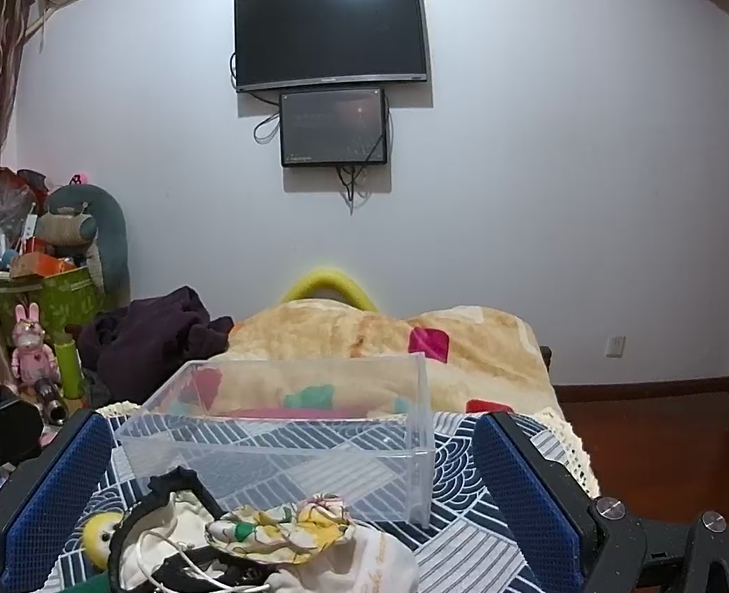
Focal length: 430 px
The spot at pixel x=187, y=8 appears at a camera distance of 1.5 metres.
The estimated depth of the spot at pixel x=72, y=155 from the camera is 1.6 metres.
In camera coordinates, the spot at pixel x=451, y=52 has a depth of 1.5 metres.
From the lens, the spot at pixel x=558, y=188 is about 1.5 metres away.
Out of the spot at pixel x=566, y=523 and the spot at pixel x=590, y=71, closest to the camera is the spot at pixel x=566, y=523.
